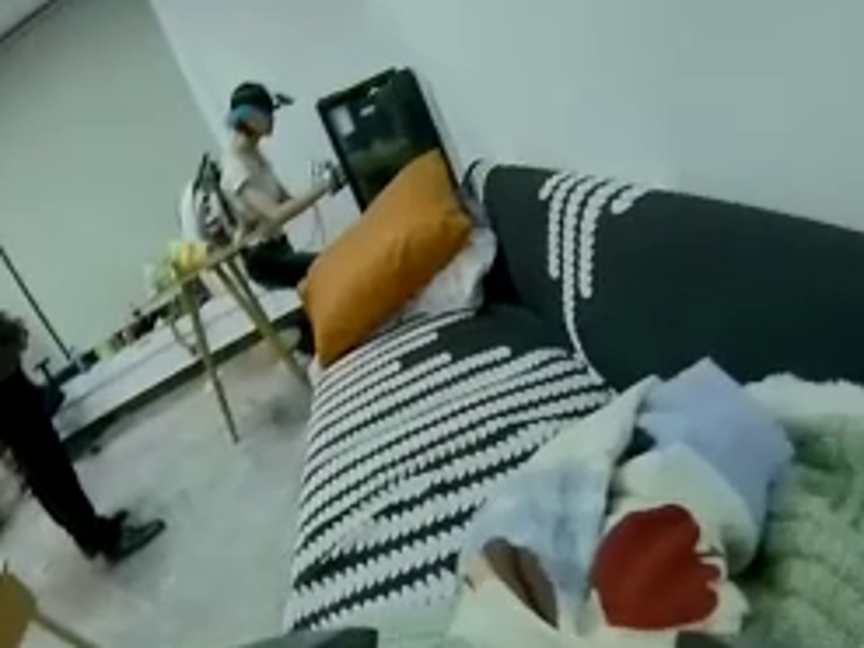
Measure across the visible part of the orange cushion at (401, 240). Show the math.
Actual span ≈ 43.7 cm
Endpoints: (314, 328), (452, 189)
Span in pixels = sqrt((452 - 314)^2 + (328 - 189)^2) = 196 px
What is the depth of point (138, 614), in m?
1.177
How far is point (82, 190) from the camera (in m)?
2.275
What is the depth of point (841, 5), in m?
0.247
